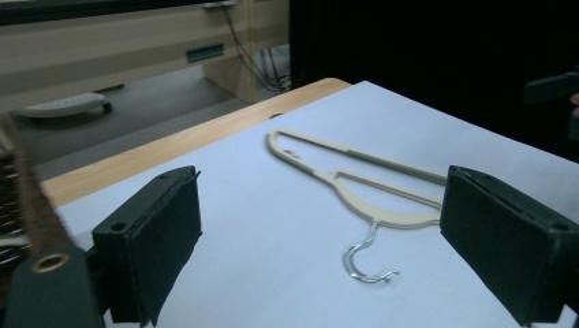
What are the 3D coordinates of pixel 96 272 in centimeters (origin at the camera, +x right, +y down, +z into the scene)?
(-4.0, 2.3, 6.1)

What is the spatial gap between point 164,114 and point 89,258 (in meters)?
1.82

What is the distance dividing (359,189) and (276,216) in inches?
4.89

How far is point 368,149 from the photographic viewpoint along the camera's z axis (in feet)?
1.58

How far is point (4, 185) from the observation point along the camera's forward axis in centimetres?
26.2

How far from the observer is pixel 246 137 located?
0.50 meters

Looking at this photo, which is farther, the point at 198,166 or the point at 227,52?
the point at 227,52

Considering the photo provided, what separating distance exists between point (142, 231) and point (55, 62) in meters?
1.43

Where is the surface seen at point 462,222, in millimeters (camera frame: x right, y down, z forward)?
(50, 17, 86)

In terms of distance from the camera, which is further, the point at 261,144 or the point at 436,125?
the point at 436,125

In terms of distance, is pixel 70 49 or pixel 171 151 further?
pixel 70 49

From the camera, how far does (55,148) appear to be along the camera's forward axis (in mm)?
1432

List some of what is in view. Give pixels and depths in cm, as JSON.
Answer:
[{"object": "hook", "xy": [350, 263], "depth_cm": 31.7}]

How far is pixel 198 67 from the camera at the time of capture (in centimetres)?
227.3

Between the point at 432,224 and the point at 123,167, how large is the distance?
44.5cm

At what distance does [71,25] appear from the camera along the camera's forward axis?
1103 mm

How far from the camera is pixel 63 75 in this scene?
1163mm

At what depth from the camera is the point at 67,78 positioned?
1175 mm
